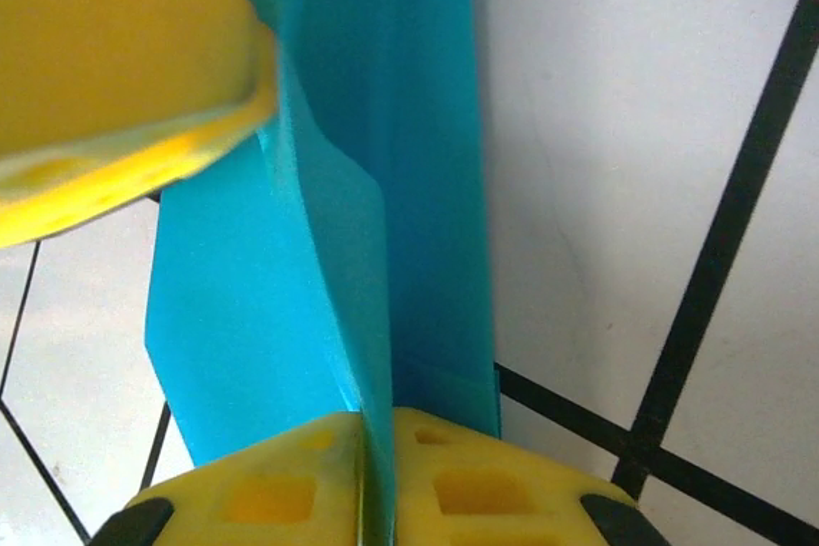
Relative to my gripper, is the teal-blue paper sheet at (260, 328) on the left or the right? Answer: left
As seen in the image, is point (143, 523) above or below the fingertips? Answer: below
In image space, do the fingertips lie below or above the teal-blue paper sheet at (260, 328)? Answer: below
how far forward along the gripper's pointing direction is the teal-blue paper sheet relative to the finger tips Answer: about 3.1 centimeters
